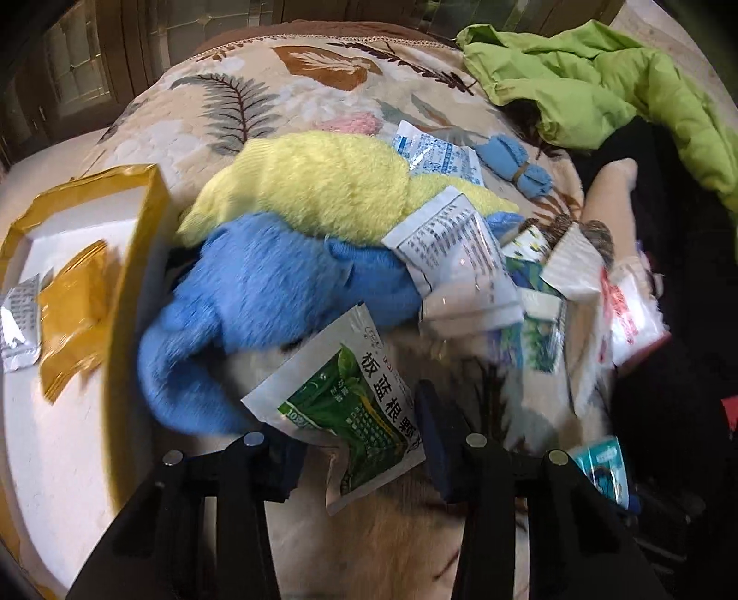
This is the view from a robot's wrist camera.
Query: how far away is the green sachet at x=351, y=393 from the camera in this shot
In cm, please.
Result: 9 centimeters.
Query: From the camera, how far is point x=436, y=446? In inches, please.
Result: 3 inches.
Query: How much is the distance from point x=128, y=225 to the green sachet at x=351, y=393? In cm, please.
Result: 17 centimeters.
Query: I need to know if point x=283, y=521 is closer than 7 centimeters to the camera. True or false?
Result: False.
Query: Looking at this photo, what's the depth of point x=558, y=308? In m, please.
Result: 0.15 meters.
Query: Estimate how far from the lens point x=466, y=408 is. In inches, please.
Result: 6 inches.
